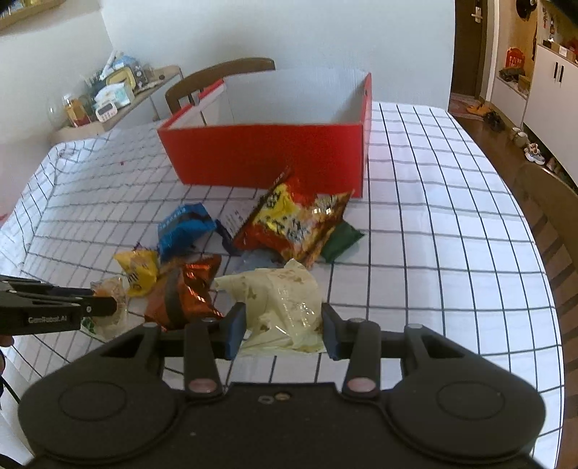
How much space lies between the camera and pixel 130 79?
905mm

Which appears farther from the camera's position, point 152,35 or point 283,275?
point 152,35

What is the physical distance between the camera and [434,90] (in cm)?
96.8

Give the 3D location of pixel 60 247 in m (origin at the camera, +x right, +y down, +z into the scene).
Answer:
(-0.431, 0.004, 0.384)

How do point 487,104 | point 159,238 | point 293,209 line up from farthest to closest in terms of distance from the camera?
1. point 487,104
2. point 159,238
3. point 293,209

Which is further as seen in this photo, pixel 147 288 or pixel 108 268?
pixel 108 268

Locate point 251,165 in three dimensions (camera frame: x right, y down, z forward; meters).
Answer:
(-0.042, -0.103, 0.335)

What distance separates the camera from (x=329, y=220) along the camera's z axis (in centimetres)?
24.2

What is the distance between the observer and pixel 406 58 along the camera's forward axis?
883 millimetres

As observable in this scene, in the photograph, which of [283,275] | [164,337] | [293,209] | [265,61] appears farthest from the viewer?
[265,61]

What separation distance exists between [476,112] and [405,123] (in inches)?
94.64

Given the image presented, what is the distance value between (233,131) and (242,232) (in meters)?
0.12

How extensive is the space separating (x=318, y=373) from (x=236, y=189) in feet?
0.90

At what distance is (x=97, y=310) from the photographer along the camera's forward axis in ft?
0.57

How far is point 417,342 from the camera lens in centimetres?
7.4

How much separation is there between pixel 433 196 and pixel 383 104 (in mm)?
304

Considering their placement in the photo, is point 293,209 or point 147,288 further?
point 147,288

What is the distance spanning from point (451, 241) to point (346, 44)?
3.490 feet

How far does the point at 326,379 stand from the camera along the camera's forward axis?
20.9 centimetres

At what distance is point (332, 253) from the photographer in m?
0.28

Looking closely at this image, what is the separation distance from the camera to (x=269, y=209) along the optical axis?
0.26m

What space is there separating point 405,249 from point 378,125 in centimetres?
28.7

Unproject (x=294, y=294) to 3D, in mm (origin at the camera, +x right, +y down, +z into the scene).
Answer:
(5, 25, 137)
